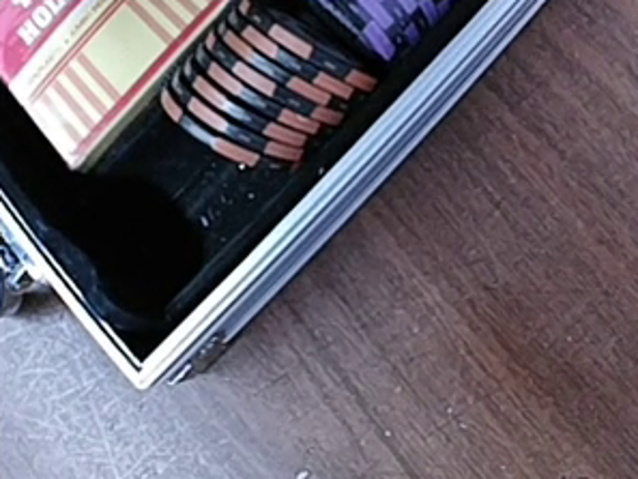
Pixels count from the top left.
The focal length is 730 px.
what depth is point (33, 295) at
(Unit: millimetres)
211 millimetres
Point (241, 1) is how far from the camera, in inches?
6.5 inches
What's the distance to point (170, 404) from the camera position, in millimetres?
198 millimetres
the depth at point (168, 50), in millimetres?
180 millimetres
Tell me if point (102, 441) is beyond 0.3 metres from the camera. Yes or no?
no
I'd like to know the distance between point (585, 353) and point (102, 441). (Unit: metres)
0.135 metres
